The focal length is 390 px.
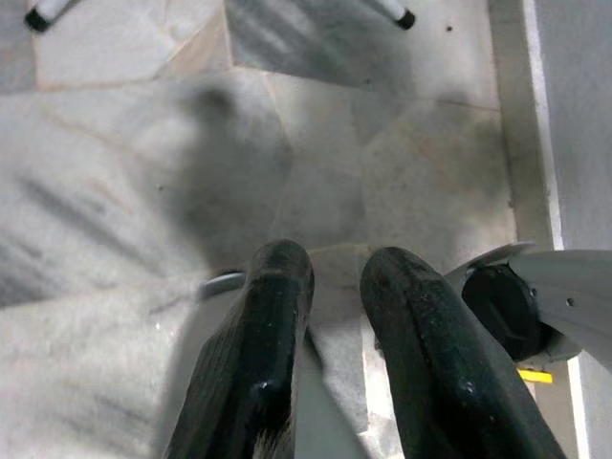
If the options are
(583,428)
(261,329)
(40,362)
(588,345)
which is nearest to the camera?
(261,329)

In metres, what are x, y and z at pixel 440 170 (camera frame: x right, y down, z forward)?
(0.236, -0.104, 0.692)

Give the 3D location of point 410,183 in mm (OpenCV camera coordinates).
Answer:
(179, -80, 680)

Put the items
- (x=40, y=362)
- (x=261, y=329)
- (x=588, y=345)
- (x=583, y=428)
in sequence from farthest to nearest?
(x=583, y=428)
(x=40, y=362)
(x=588, y=345)
(x=261, y=329)

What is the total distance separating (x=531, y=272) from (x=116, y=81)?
2.032ft

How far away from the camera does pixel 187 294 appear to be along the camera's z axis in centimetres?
60.4

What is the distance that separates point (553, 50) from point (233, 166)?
54.5cm

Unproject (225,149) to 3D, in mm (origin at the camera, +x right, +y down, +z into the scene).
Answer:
(-134, -127, 622)

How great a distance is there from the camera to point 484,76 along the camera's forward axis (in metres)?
0.716

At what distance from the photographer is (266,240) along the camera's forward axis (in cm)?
62.5

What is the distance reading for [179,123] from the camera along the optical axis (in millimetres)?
613

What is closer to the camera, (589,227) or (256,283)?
(256,283)

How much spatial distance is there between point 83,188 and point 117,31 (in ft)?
0.832

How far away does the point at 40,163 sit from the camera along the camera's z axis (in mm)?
579

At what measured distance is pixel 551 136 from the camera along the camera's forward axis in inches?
25.19

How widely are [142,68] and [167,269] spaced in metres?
0.319

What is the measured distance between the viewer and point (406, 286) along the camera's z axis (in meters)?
0.074

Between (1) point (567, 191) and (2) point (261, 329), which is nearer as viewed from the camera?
(2) point (261, 329)

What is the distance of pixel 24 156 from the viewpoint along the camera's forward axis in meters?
0.575

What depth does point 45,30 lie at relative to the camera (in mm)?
584

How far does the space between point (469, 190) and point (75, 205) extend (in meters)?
0.658

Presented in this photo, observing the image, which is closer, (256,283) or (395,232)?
(256,283)

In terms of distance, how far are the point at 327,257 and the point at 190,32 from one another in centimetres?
42.7
